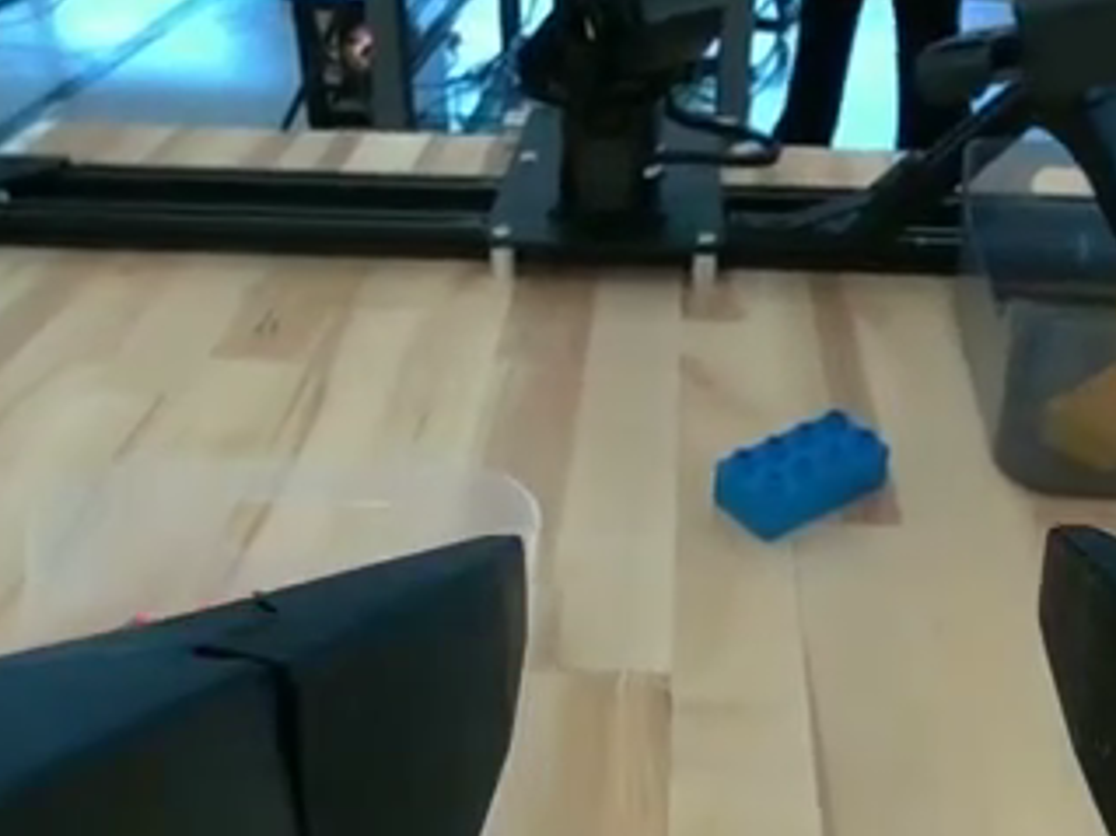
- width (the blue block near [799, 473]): 3.7 cm.
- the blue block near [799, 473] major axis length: 7.1 cm.
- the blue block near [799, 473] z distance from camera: 43.8 cm.
